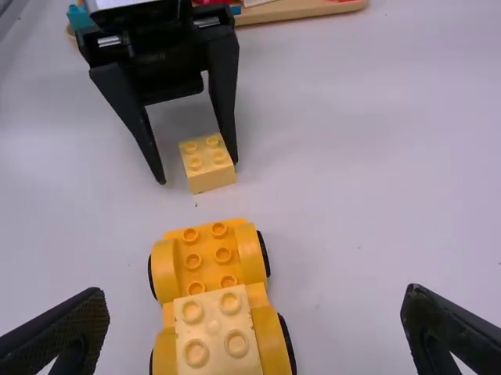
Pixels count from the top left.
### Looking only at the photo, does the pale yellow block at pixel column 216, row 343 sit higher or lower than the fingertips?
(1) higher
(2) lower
(2) lower

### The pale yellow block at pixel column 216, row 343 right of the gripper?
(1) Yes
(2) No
(2) No

